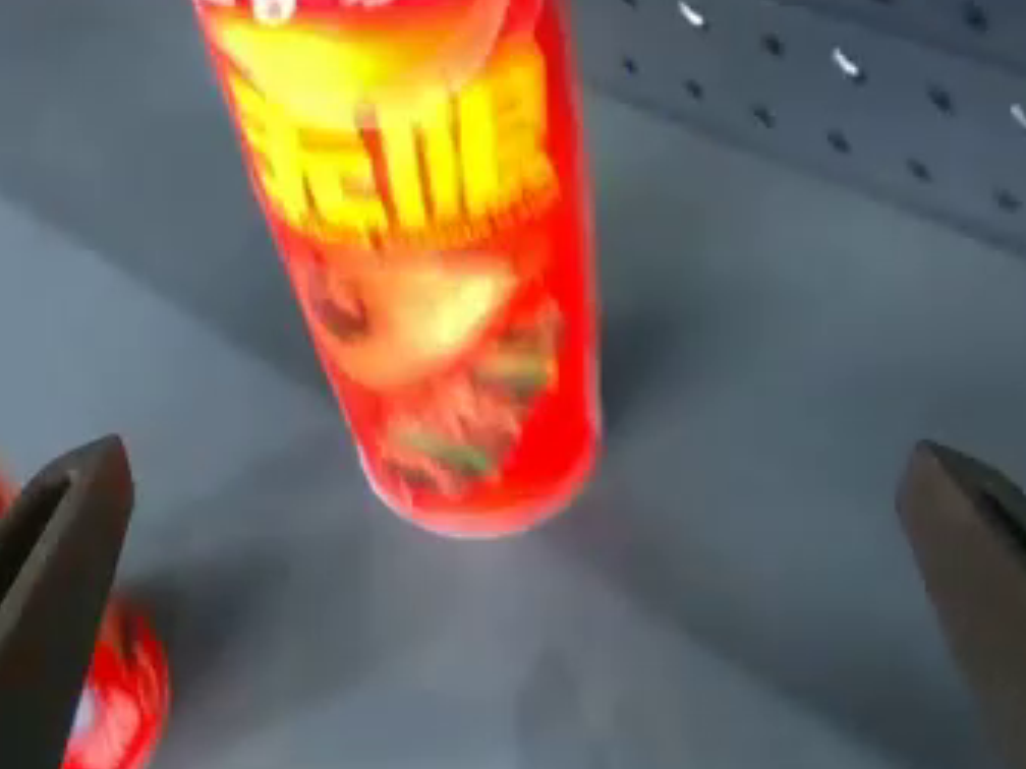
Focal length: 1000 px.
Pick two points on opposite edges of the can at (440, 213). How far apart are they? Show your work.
True span ~ 5.8 cm
Endpoints: (287, 265), (585, 165)
Span in pixels = sqrt((585 - 287)**2 + (265 - 165)**2) = 314 px
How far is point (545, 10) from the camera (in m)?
0.154
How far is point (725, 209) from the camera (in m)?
0.307
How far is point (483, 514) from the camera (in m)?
0.247
